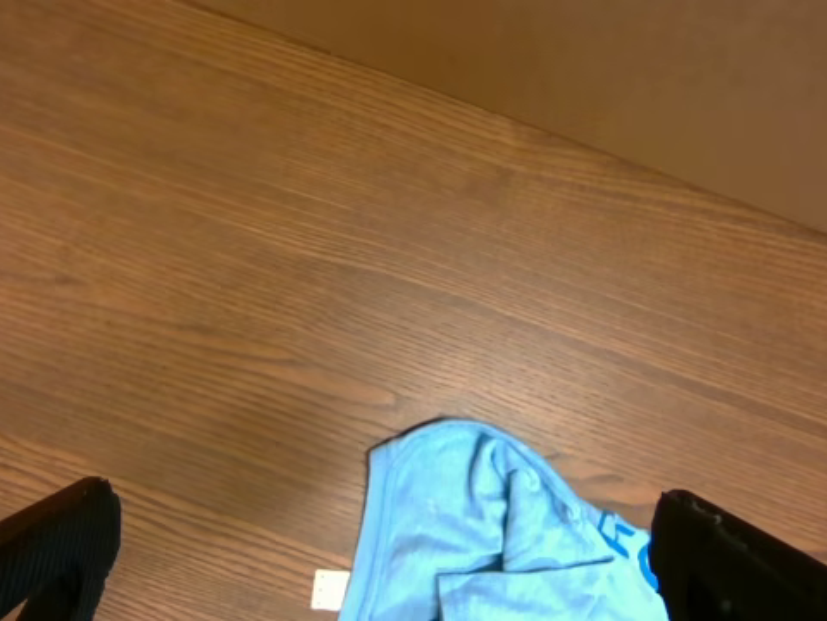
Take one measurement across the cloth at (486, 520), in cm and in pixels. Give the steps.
Actual size ≈ 19.7 cm
Edge pixels: (364, 520), (624, 520)
Apparent size = 624 − 364 = 260 px
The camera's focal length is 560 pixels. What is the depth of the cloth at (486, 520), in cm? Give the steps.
Distance from the camera = focal length × actual size ÷ apparent size = 560 × 19.7 ÷ 260 = 42.4 cm
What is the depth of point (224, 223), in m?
0.443
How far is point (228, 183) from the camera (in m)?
0.449
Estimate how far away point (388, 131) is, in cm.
46.8
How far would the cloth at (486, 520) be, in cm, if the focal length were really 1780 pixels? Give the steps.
Distance from the camera = focal length × actual size ÷ apparent size = 1780 × 19.7 ÷ 260 = 134.9 cm
